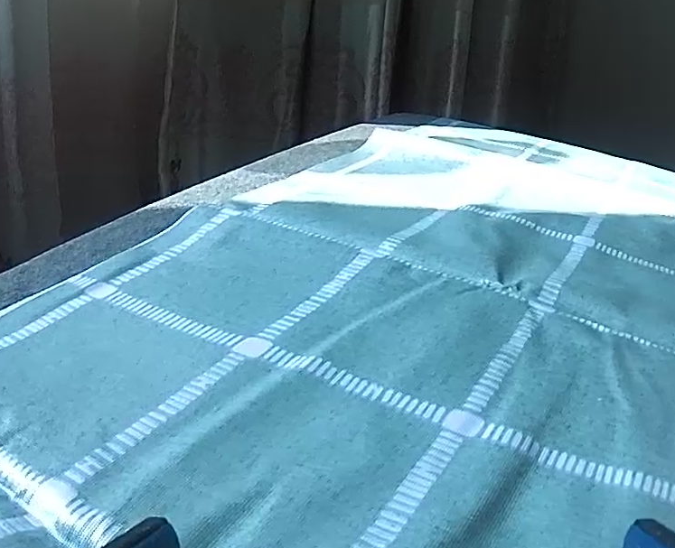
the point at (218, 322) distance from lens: 0.282 metres
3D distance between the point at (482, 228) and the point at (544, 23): 0.977 metres
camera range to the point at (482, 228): 0.389 metres
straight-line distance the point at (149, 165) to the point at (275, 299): 0.517 metres
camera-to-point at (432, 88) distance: 0.981 metres
